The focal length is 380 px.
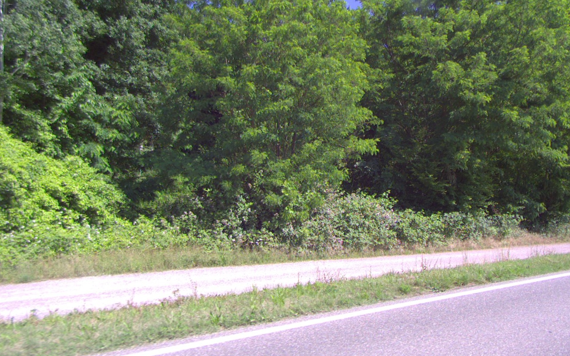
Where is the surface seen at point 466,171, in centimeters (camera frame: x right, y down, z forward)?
(765, -24, 1632)

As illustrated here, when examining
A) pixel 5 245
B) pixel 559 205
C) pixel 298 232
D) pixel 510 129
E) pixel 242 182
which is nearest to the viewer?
pixel 5 245

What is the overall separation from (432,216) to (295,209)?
667 cm

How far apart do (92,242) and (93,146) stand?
5262 mm

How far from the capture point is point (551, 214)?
1997 cm

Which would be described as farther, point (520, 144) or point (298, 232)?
point (520, 144)

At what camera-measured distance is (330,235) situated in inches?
485

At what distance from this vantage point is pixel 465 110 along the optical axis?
49.5 ft

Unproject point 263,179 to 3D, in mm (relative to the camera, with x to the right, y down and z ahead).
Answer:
(-704, 46, 12410)

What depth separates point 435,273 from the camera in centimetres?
671

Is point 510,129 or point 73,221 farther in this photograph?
point 510,129

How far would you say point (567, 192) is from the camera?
20.5 meters

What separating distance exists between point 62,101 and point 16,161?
3734 mm

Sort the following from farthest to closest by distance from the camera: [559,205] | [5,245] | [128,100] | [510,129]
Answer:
[559,205]
[510,129]
[128,100]
[5,245]

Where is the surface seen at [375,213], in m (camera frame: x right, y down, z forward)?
(3.28, 1.26, 13.93)

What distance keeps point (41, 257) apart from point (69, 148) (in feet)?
22.1

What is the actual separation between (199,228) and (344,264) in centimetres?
497

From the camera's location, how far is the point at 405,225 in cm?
1439

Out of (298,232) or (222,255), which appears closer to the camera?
(222,255)

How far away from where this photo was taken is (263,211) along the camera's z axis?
12546 millimetres

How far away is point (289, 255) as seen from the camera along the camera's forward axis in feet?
36.6

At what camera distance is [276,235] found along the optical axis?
1185 cm

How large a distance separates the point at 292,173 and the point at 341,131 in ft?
7.01
